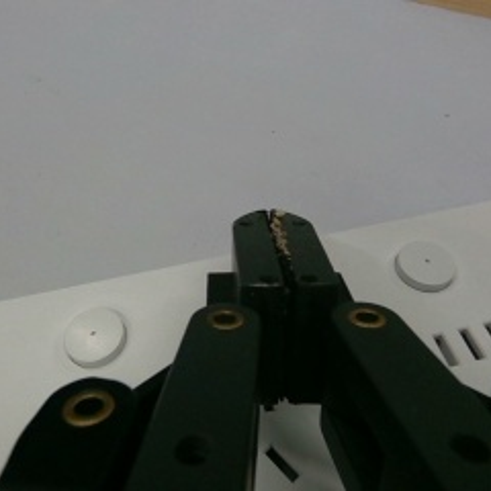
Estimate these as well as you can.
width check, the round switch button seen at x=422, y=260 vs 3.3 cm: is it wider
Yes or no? no
